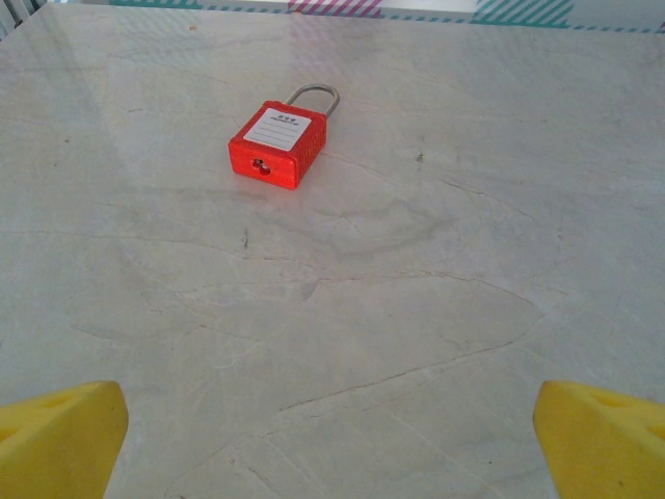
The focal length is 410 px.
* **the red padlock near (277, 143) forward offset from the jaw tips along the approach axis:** 15 cm
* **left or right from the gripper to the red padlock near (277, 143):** left
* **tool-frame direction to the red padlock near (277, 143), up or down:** up
